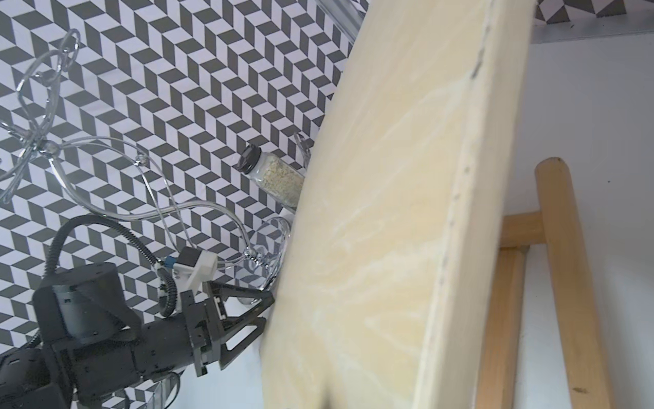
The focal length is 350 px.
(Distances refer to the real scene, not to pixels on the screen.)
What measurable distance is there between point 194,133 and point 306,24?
0.831 ft

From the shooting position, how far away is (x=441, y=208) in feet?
0.190

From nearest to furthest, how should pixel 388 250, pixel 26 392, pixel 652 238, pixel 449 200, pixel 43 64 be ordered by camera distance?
pixel 449 200
pixel 388 250
pixel 652 238
pixel 26 392
pixel 43 64

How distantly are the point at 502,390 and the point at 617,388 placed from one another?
57mm

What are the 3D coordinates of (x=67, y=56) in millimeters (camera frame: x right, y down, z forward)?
(-357, -189, 467)

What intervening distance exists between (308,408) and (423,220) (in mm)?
88

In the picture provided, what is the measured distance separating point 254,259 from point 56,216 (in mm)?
319

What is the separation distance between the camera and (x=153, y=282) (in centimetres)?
60.5

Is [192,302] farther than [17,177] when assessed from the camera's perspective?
No

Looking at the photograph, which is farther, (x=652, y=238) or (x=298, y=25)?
(x=298, y=25)

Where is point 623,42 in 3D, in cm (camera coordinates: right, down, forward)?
(23.3, -11.8, 29.4)

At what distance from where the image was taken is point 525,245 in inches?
9.96

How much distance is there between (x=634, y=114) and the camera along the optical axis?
258 millimetres

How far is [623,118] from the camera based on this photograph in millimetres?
261

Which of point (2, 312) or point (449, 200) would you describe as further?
point (2, 312)

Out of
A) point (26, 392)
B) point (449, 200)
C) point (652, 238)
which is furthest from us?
point (26, 392)

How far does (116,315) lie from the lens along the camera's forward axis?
1.069ft

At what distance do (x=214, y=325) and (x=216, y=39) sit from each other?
408 millimetres

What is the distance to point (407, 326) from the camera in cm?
6.1

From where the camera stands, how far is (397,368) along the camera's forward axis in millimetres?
62

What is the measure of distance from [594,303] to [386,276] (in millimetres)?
178

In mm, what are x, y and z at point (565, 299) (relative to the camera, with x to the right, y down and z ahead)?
(136, 51, 203)

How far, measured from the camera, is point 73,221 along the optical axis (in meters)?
0.395
